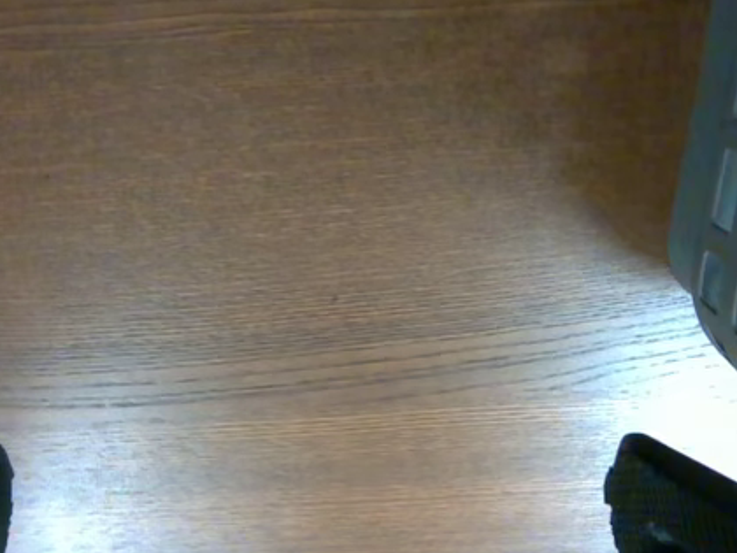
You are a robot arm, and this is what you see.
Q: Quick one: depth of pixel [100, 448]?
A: 281 millimeters.
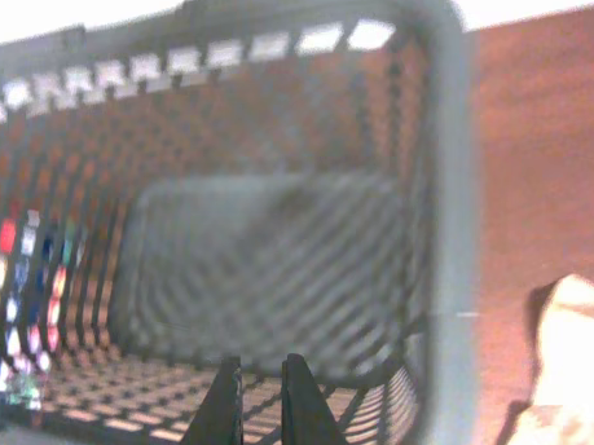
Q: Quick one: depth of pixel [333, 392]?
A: 413 millimeters.
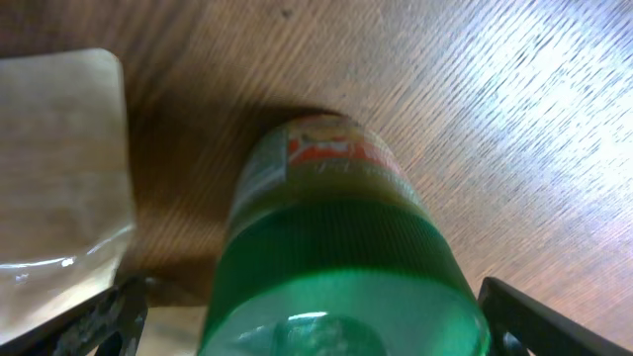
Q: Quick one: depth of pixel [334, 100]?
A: 126 millimeters.
